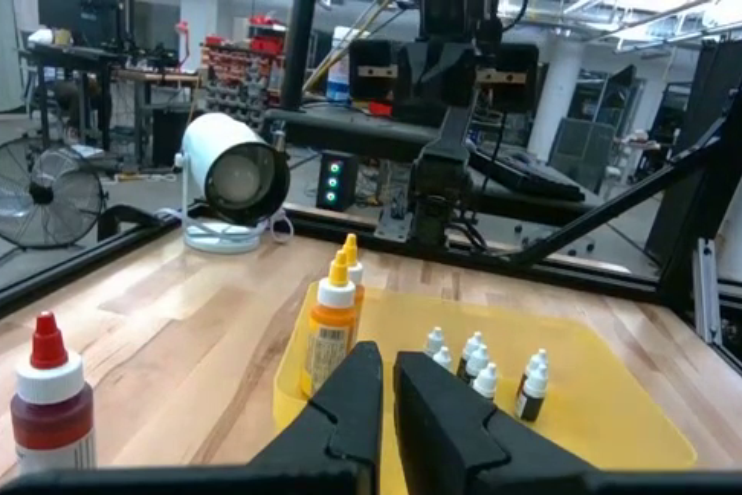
In which direction, rightward or leftward from the camera, would a sideways sweep of the bigger yellow bottle seen at (332,313) bring it into contact with the white cap seen at (477,361)?
Options: leftward | rightward
rightward
If the box drawn around the bigger yellow bottle seen at (332,313) is expanded until it covers the white cap seen at (477,361) too, which vertical edge of the box stays where it was, the right or left one?
Options: right | left
left
